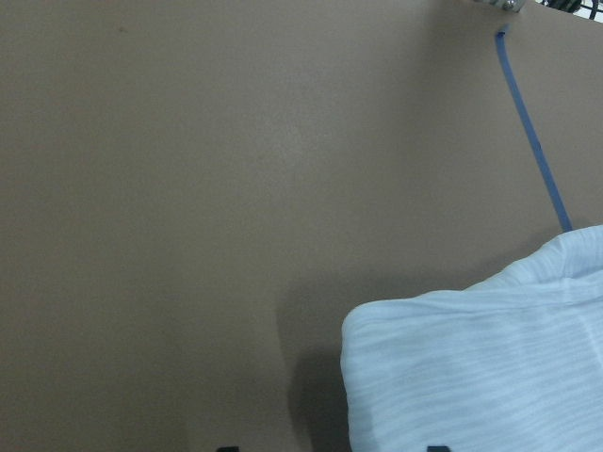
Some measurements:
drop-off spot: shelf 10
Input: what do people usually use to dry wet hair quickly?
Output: a hair dryer
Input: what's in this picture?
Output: a pale, folded piece of cloth lies on a plain brownish-grey surface, with a thin blue strip near the upper right.
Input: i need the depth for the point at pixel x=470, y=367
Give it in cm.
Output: It's 19.4 cm away.
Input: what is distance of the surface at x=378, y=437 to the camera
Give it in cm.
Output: Estimated at 16.3 cm.
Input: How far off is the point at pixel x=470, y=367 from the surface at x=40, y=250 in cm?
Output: Just about 18.7 cm.
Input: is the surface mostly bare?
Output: yes, mostly bare
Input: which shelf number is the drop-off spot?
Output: the drop-off spot is shelf 10.
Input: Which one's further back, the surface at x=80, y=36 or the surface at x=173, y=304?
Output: The surface at x=80, y=36 is the more distant one.
